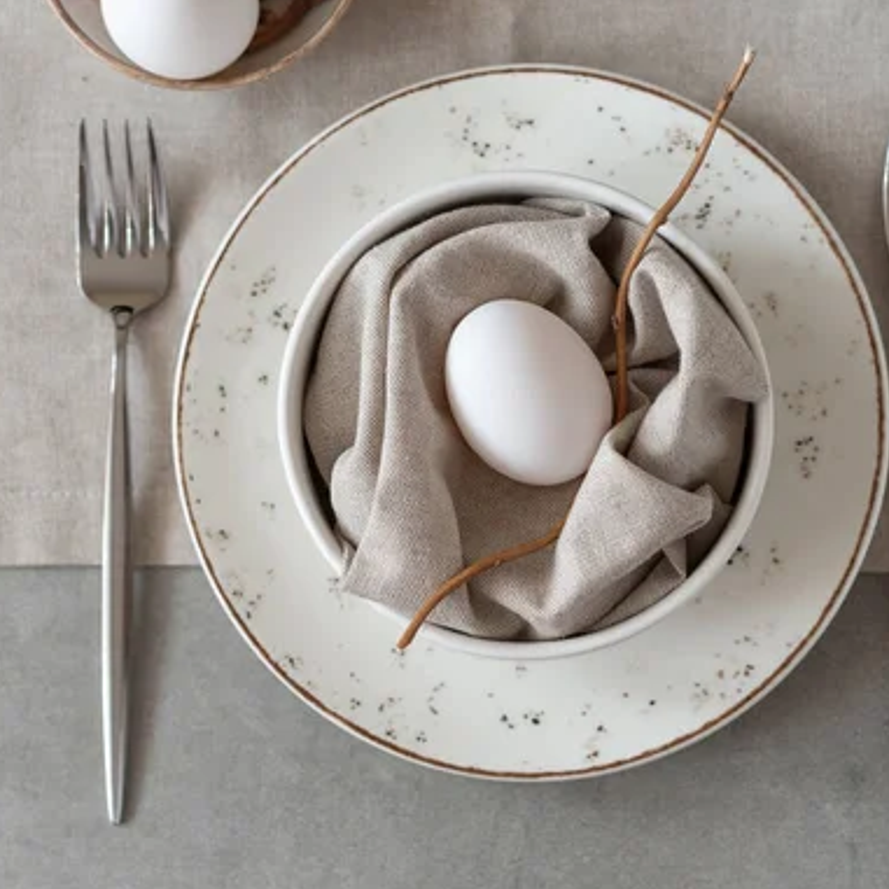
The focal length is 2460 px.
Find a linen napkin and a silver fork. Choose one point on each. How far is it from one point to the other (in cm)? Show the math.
Linen napkin: at (467, 500), depth ≈ 67.6 cm
Silver fork: at (120, 290), depth ≈ 75.3 cm
Gap in the image plane ≈ 12.2 cm
Depth gap = 75.3 − 67.6 = 7.7 cm
Distance = √(gap in the image plane² + depth gap²) = √(12.2² + 7.7²) = 14.4 cm
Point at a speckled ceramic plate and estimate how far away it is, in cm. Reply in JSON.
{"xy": [673, 649], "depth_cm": 71.0}
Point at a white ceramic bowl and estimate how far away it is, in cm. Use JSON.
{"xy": [484, 194], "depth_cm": 69.3}
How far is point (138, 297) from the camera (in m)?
0.753
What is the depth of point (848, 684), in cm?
74.1
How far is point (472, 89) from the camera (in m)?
0.731
